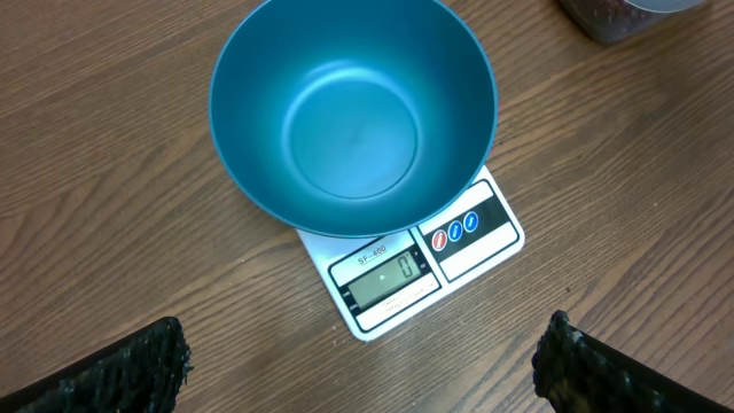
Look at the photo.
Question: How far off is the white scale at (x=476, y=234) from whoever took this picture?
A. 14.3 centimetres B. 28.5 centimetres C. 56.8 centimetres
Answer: B

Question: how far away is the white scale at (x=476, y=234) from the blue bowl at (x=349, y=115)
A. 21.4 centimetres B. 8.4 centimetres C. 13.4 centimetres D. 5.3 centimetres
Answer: C

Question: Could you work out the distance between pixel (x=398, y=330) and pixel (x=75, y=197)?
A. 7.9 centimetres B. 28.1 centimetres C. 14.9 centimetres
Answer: B

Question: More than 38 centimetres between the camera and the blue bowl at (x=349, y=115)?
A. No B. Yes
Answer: A

